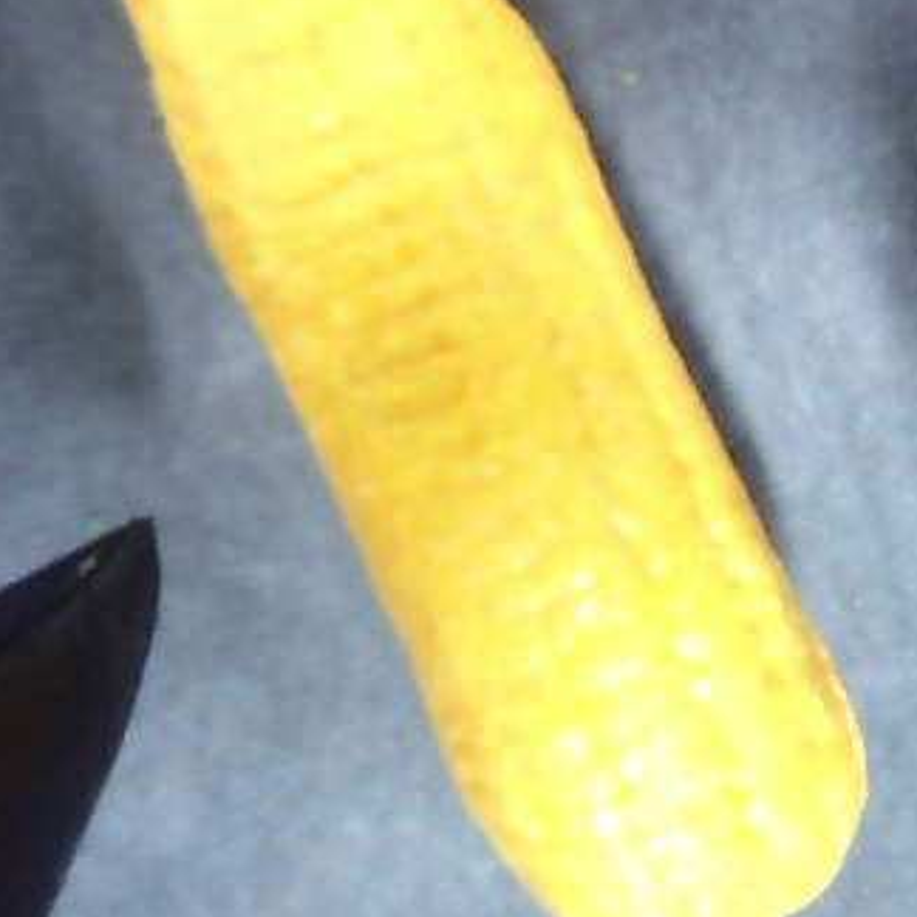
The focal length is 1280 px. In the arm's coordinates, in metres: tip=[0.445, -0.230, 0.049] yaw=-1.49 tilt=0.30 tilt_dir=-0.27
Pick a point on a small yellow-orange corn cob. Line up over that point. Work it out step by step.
Small yellow-orange corn cob: at (491, 380)
Where the gripper would land: (569, 488)
Error right in the picture: about -0.011 m
Error up in the picture: about 0.019 m
Picture right, in the arm's axes = (cos(yaw), sin(yaw)) = (cos(-1.49), sin(-1.49)) = (0.081, -0.997)
Picture up, in the arm's axes = (-sin(yaw), cos(yaw)) = (0.997, 0.081)
Move = error right * picture right + error up * picture up = -0.011 * (0.081, -0.997) + 0.019 * (0.997, 0.081) = (0.018, 0.013) m
Target = tip + move = (0.445, -0.230) + (0.018, 0.013) = (0.463, -0.217) m
Length of the move = sqrt(0.018^2 + 0.013^2) = 0.022 m
Lined up before the move (within 0.02 m)? 0.022 >= 0.02, so no
